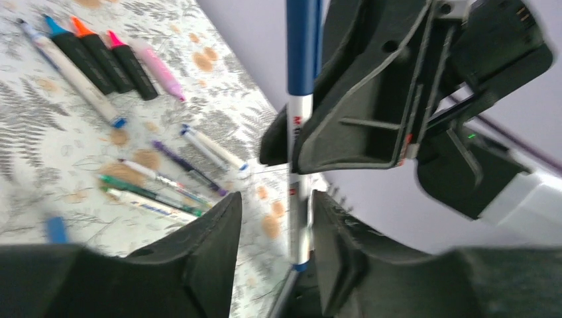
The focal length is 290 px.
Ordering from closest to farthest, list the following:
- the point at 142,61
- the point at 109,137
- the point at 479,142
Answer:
the point at 479,142 < the point at 109,137 < the point at 142,61

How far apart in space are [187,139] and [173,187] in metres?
0.080

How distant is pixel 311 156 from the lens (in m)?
0.124

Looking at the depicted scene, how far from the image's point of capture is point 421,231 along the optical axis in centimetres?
63.9

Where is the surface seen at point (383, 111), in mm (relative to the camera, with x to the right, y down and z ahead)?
(57, -28, 160)

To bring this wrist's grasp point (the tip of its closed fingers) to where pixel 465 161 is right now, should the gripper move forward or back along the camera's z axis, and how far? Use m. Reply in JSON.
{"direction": "forward", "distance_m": 0.061}

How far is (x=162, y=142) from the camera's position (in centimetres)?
35.9

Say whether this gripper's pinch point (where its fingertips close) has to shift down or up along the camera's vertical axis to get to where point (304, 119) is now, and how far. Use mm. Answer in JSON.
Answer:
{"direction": "up", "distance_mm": 36}

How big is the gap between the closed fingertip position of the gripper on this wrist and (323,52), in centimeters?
8.2

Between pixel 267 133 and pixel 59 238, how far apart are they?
0.722 ft

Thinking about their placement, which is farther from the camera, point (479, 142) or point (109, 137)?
point (109, 137)

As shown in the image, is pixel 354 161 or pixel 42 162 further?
pixel 42 162

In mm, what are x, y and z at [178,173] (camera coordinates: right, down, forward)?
(-130, 15, 355)

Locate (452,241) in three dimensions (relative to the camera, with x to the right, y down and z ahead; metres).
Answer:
(0.375, 0.175, 0.620)

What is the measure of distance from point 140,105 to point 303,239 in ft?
1.002

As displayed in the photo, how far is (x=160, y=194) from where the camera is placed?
323mm

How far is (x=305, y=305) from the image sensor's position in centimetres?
37.9

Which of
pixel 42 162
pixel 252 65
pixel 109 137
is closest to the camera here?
pixel 42 162

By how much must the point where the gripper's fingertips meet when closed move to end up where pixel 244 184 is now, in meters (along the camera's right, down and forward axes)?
(-0.055, 0.016, 0.288)

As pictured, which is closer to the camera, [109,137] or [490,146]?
[490,146]

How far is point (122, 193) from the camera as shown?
11.22 inches

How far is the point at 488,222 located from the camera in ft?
0.764

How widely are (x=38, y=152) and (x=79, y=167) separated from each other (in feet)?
0.109

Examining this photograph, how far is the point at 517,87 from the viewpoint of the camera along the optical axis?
0.206m

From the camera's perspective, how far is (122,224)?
280 mm

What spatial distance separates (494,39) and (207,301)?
0.237 metres

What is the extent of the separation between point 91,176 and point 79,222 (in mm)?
48
